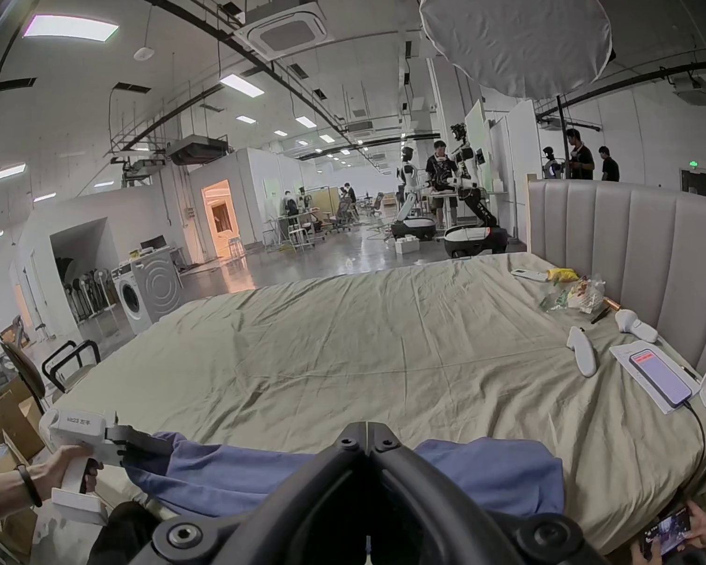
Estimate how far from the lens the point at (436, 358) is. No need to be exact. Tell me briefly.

I'd say 52 centimeters.

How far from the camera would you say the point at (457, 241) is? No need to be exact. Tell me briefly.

Approximately 267 centimeters.

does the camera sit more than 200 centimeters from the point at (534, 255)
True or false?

false

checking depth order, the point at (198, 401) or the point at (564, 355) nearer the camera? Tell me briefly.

Should be the point at (564, 355).

